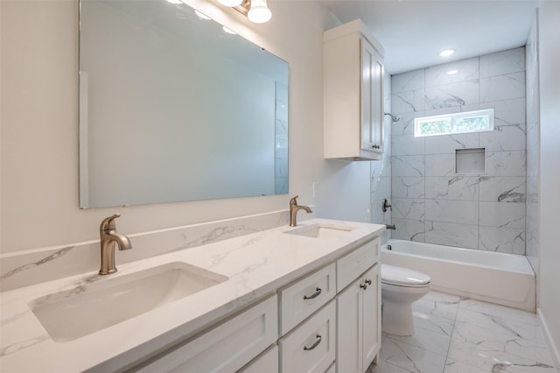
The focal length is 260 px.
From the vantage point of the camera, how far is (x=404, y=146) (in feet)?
11.9

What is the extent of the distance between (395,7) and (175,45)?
1.96 m

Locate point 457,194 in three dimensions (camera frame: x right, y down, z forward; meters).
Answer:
(2.20, 0.10, 3.26)

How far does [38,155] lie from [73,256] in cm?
32

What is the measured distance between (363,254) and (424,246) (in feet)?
8.18

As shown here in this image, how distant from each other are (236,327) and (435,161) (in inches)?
138

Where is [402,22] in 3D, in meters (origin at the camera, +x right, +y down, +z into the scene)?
(1.12, -1.50, 2.39)

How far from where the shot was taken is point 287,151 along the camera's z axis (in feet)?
5.73

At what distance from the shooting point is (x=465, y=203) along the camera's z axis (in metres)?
3.21

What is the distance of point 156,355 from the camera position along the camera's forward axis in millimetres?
526

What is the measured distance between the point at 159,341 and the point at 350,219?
7.20 ft

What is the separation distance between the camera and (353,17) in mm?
2336

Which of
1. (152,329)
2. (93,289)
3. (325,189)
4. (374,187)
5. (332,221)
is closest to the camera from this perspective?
(152,329)

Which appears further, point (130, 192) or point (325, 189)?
point (325, 189)

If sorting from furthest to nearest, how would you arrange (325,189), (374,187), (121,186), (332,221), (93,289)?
(374,187) > (325,189) > (332,221) > (121,186) > (93,289)

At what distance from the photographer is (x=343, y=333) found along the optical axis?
47.3 inches

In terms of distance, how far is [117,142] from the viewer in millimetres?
956

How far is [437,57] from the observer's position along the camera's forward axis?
3.12m

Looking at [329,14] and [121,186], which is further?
[329,14]

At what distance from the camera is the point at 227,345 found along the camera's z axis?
656 millimetres

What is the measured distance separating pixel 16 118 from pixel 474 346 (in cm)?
276

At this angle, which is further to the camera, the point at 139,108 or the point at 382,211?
the point at 382,211

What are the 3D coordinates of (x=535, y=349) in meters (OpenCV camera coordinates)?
(1.77, 1.13, 1.82)
